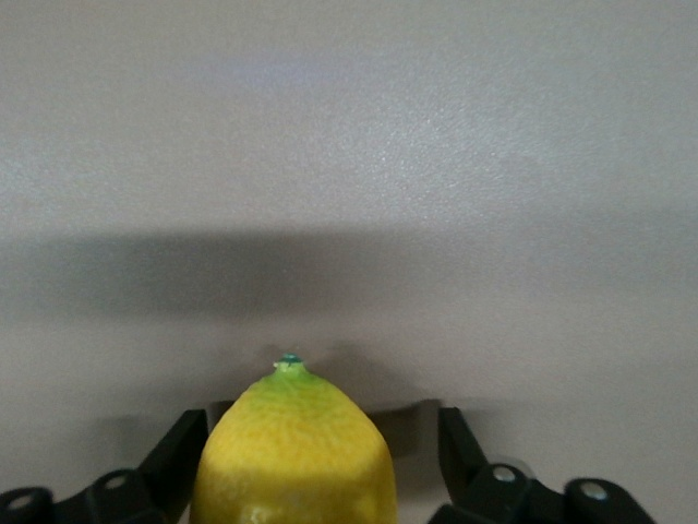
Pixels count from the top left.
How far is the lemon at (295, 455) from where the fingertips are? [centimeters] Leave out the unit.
6.1

